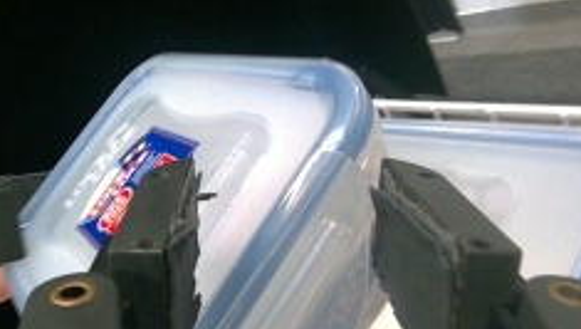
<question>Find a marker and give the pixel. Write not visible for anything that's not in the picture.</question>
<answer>not visible</answer>
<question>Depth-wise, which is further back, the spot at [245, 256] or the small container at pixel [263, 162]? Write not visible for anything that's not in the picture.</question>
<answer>the small container at pixel [263, 162]</answer>
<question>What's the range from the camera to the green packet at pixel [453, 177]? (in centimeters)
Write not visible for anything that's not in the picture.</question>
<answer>not visible</answer>
